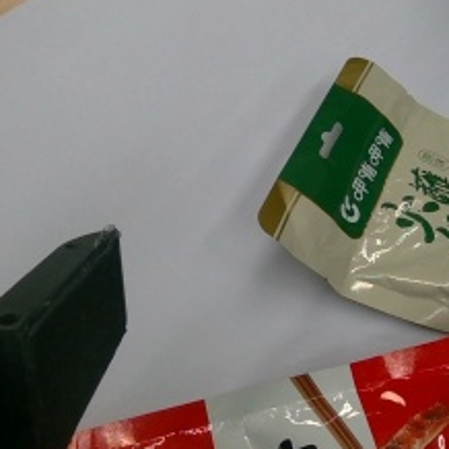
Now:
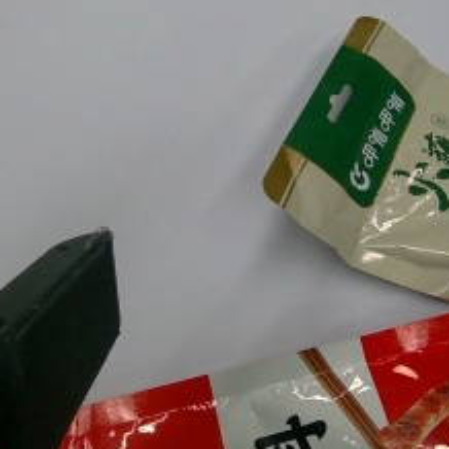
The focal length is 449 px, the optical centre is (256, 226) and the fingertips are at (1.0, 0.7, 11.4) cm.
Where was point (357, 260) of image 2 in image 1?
[347, 289]
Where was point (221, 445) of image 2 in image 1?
out of view
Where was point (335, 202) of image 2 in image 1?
[327, 234]
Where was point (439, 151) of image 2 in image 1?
[425, 185]
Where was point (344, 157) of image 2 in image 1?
[336, 191]
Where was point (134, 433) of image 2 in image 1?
out of view
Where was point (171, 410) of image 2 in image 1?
[168, 435]
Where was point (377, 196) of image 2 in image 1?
[367, 228]
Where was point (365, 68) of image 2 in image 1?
[355, 107]
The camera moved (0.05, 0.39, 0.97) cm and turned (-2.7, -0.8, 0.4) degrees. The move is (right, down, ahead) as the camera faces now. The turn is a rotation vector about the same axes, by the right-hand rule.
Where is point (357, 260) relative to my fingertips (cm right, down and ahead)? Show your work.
Match in image 1: (347, 289)
Lens distortion: small
With the camera's turn undone = (347, 289) rotated by (2.7, 0.8, -0.4) degrees = (353, 267)
Disparity in y = 267 - 260 = 7 px, too small to triangulate
Depth by eye ≈ 18.5 cm
Right of the camera = (x - centre x) × depth / focal length = (357 - 256) × 18.5 / 449 = 4.2 cm
Down from the camera = (y - centre y) × depth / focal length = (260 - 226) × 18.5 / 449 = 1.4 cm
From the fingertips = (right, down, depth) - fingertips = (4.2, 1.4, 18.5) - (1.0, 0.7, 11.4) = (3.2, 0.7, 7.1) cm
If I closed now, would that point be between the fingertips? no
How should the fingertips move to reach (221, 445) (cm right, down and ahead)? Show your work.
Match in image 1: out of view, so can't triangulate
Depth by eye ≈ 15.7 cm
Right of the camera = (x - centre x) × depth / focal length = (221 - 256) × 15.7 / 449 = -1.2 cm
Down from the camera = (y - centre y) × depth / focal length = (445 - 226) × 15.7 / 449 = 7.7 cm
From the fingertips = (right, down, depth) - fingertips = (-1.2, 7.7, 15.7) - (1.0, 0.7, 11.4) = (-2.2, 7.0, 4.3) cm
If I closed now, would that point be between the fingertips? no
